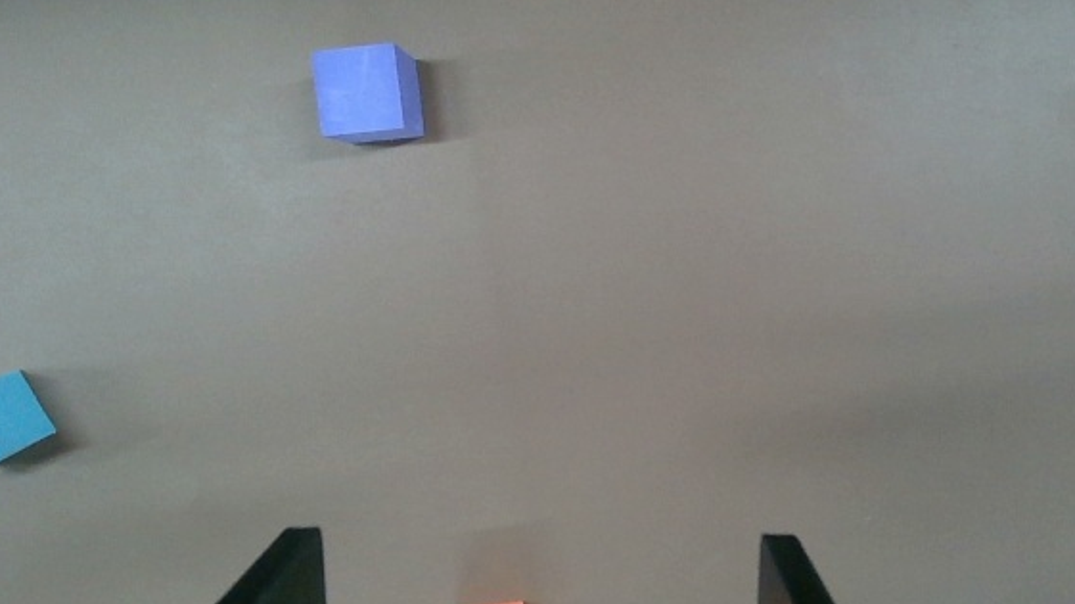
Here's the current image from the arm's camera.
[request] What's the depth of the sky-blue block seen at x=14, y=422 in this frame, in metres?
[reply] Estimated at 0.573 metres.
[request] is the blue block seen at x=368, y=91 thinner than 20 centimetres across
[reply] yes
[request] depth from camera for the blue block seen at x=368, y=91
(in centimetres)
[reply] Roughly 52.0 centimetres from the viewpoint.
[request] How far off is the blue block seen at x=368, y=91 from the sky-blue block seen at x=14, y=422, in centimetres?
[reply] Estimated: 38.7 centimetres.
